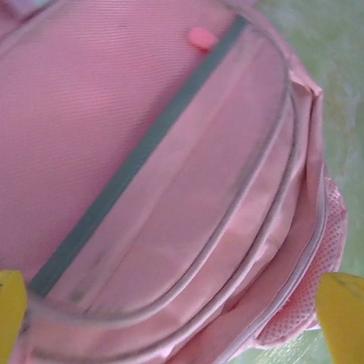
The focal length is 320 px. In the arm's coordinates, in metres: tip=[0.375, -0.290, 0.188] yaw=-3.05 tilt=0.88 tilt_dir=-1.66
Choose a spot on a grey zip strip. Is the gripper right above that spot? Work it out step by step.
Grey zip strip: at (141, 150)
Where the gripper would land: (142, 273)
Error right in the image ~ -0.002 m
Error up in the image ~ 0.060 m
Image right, in the arm's axes = (cos(yaw), sin(yaw)) = (cos(-3.05), sin(-3.05)) = (-0.996, -0.091)
Image up, in the arm's axes = (-sin(yaw), cos(yaw)) = (0.091, -0.996)
Move = error right * image right + error up * image up = -0.002 * (-0.996, -0.091) + 0.060 * (0.091, -0.996) = (0.007, -0.060) m
New position = tip + move = (0.375, -0.290) + (0.007, -0.060) = (0.382, -0.350) m
Length of the move = sqrt(0.007**2 + (-0.060)**2) = 0.060 m
Lined up (within 0.02 m)? 0.060 >= 0.02, so no
